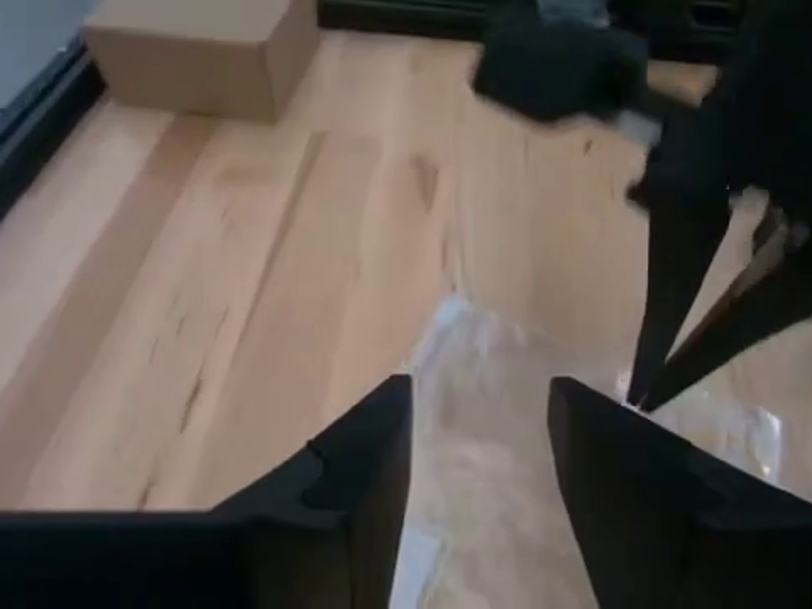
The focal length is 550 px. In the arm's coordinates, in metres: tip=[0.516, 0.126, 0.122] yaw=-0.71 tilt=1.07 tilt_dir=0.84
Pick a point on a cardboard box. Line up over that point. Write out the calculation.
Cardboard box: at (192, 56)
Spot straight below the gripper: (454, 570)
Error right in the image ≈ -0.148 m
Error up in the image ≈ 0.251 m
Image right, in the arm's axes = (cos(yaw), sin(yaw)) = (cos(-0.71), sin(-0.71)) = (0.758, -0.652)
Image up, in the arm's axes = (-sin(yaw), cos(yaw)) = (0.652, 0.758)
Move = error right × image right + error up × image up = -0.148 × (0.758, -0.652) + 0.251 × (0.652, 0.758) = (0.051, 0.287) m
Goal = tip + move = (0.516, 0.126) + (0.051, 0.287) = (0.567, 0.413) m
Length of the move = √(0.051² + 0.287²) = 0.291 m
Lined up to begin with (within 0.02 m)? 0.291 ≥ 0.02, so no
